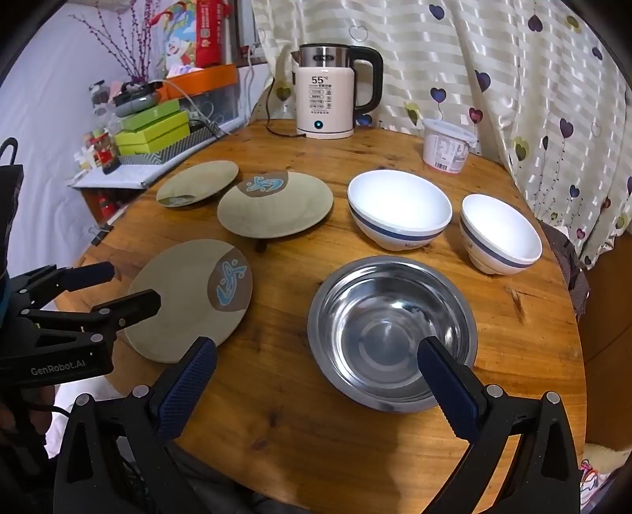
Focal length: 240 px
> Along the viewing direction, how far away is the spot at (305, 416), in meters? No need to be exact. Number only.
0.15
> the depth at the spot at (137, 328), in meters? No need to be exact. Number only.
0.19
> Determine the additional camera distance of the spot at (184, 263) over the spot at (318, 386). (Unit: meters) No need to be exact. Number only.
0.08
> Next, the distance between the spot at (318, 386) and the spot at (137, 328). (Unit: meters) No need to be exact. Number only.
0.18
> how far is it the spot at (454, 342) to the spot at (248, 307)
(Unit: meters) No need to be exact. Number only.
0.18
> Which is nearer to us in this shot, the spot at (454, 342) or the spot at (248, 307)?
spot at (454, 342)
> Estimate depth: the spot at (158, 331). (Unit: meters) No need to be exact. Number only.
0.19
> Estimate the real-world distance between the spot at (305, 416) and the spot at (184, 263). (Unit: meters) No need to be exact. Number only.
0.20
